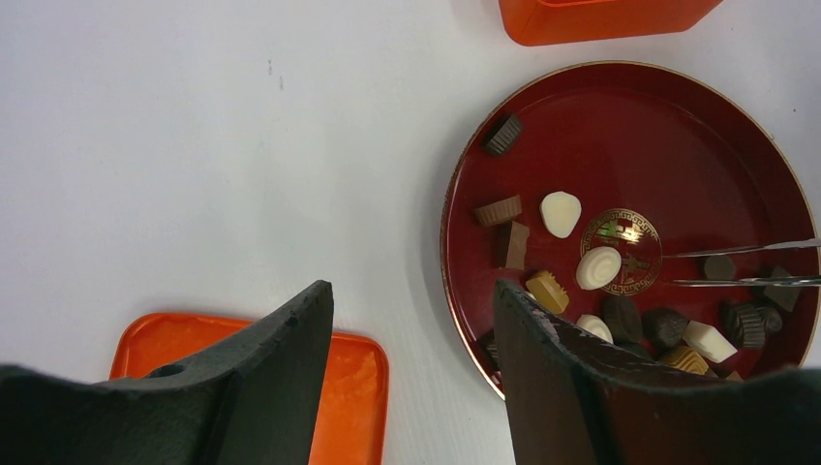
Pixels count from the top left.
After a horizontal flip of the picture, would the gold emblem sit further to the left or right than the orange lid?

left

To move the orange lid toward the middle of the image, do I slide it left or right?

right

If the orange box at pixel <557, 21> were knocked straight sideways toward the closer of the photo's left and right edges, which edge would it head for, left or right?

right

